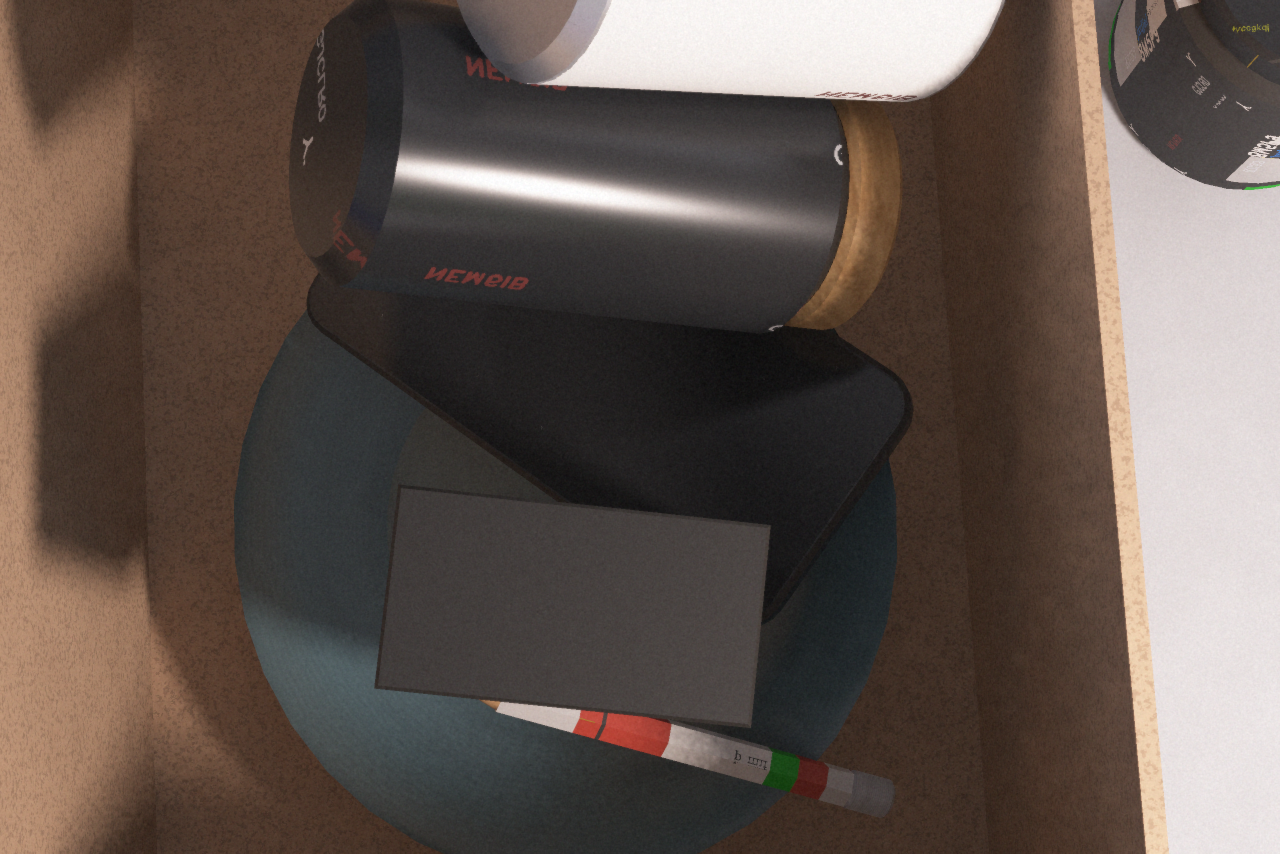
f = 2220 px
[INFO] front-most of the box near <573, 606>, the pencil near <719, 755>: box
[INFO] the jar near <581, 185> depth value (centimetres): 49.8
[INFO] estimated depth of point <1073, 276> (centimetres): 49.7
[INFO] point <300, 21> vs point <1138, 584> farther: point <300, 21>
[INFO] camera depth of point <167, 43> (centimetres): 70.5
[INFO] camera range to point <987, 360> (centimetres): 62.1
